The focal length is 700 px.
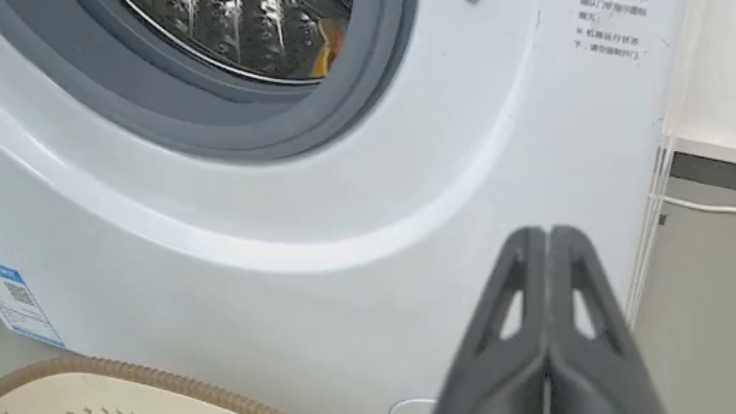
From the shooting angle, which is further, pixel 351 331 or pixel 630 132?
pixel 351 331

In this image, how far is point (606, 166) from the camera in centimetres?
34.7

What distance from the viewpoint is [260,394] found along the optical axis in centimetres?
64.5

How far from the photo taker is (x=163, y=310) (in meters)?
0.63

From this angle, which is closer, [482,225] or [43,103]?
[482,225]

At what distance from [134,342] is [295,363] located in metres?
0.18

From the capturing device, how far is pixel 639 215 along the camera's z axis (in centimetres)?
35.3

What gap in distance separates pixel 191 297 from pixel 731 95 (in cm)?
65.5

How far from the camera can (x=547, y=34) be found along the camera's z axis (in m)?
0.33

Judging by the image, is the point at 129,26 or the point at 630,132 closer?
the point at 630,132

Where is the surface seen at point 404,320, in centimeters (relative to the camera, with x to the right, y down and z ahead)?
(2.6, 7.9, 49.2)

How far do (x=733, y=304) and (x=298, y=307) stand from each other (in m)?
0.52

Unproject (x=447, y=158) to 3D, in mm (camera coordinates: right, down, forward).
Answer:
(48, -30, 418)

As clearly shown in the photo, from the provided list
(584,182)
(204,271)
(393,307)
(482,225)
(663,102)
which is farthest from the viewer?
(204,271)

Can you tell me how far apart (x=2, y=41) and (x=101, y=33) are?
6.3 cm

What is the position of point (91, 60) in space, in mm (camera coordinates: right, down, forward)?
(-191, -104, 561)

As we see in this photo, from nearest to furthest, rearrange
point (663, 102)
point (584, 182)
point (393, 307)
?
point (663, 102) → point (584, 182) → point (393, 307)

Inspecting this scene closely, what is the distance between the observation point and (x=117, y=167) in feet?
1.90

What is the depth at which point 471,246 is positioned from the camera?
422 mm

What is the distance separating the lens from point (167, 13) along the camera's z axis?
614 mm

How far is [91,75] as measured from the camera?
1.805 feet

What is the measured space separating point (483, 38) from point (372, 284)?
0.19 m

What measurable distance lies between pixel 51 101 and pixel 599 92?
1.383 feet
